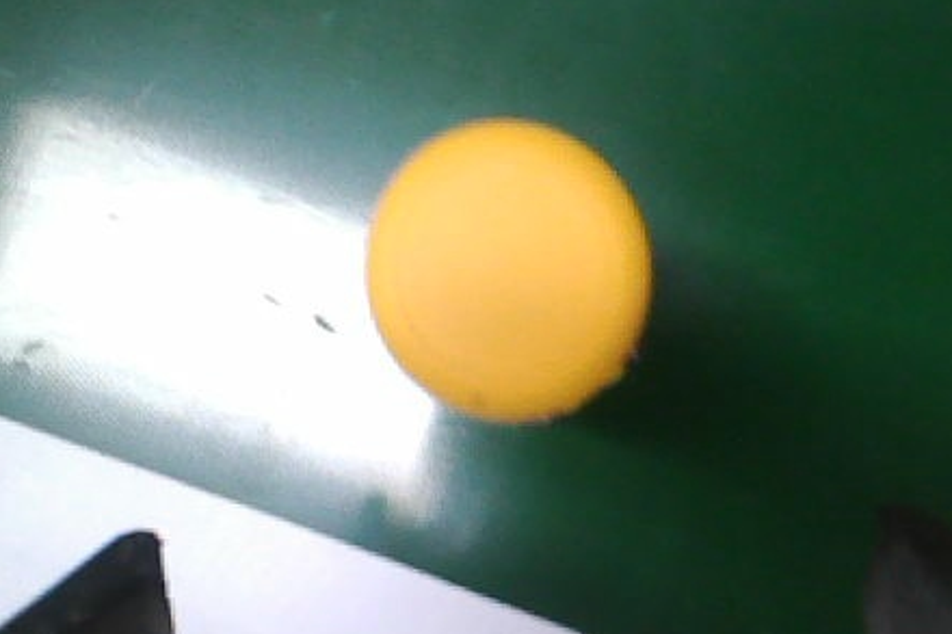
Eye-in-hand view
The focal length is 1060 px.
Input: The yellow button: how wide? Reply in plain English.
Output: Side to side, the width of the yellow button is about 1.3 inches.
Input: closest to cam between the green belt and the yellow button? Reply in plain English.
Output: Measured from the camera, the closer of the green belt and the yellow button is the yellow button.
